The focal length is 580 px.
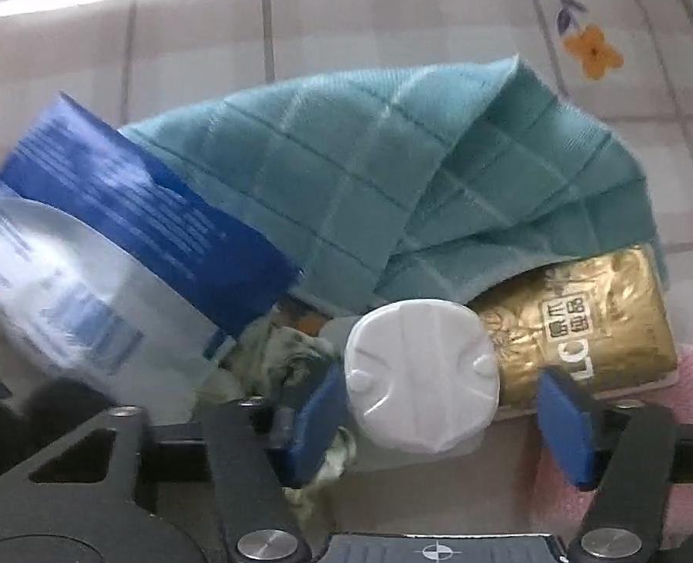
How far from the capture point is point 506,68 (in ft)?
0.638

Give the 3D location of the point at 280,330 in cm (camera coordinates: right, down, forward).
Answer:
(-2.4, 1.7, 20.6)

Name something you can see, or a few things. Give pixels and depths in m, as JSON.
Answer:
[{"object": "white-capped pouch", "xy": [420, 385], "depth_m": 0.167}, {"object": "teal cloth", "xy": [408, 172], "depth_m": 0.195}]

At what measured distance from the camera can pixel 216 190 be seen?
0.212 m

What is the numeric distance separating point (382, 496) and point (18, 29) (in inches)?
11.57

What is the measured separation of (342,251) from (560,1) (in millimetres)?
192

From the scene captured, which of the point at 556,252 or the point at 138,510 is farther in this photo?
the point at 556,252

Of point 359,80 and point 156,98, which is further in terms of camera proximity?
point 156,98

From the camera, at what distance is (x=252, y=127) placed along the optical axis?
202 mm

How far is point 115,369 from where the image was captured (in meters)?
0.165

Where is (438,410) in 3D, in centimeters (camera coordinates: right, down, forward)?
(2.6, 3.8, 16.6)

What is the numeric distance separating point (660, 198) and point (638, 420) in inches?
8.16

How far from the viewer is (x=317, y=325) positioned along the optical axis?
223mm

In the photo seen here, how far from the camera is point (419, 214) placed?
20.7cm

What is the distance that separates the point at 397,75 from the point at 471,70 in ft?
0.087

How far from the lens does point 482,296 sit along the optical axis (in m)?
0.207

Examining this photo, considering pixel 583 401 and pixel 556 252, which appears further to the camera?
pixel 556 252

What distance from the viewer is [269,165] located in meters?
0.203
